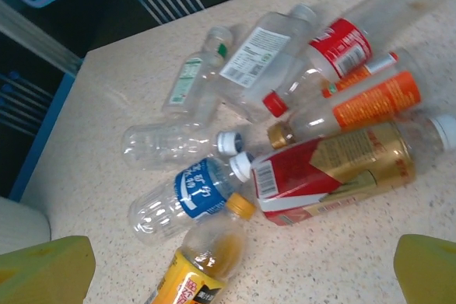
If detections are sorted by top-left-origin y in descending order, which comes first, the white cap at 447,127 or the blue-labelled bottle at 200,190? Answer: The blue-labelled bottle.
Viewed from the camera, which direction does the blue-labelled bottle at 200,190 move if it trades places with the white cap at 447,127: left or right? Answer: Right.
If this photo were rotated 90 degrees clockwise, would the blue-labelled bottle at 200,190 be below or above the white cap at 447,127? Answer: Above.
